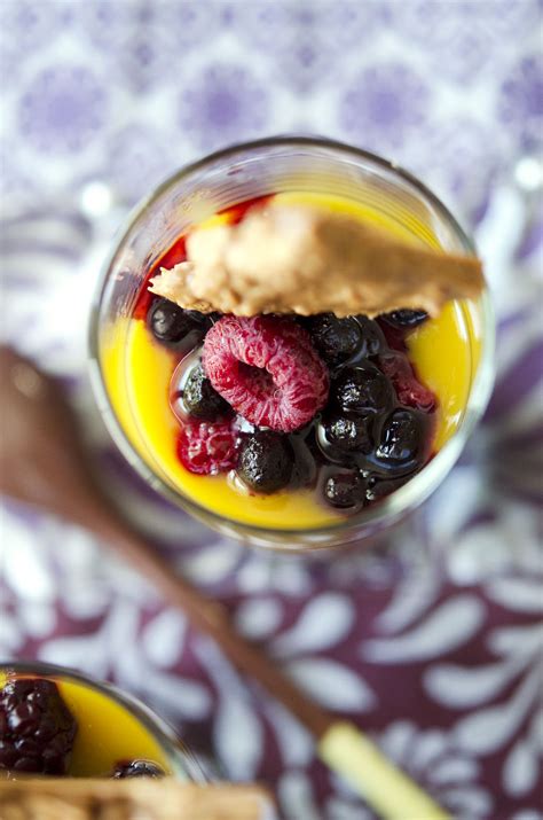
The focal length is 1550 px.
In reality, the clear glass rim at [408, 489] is 7.0 centimeters wide.
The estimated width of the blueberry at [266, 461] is 1.0 centimeters.
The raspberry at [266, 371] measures 2.1 centimeters across.
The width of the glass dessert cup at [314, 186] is 7.0 centimeters.
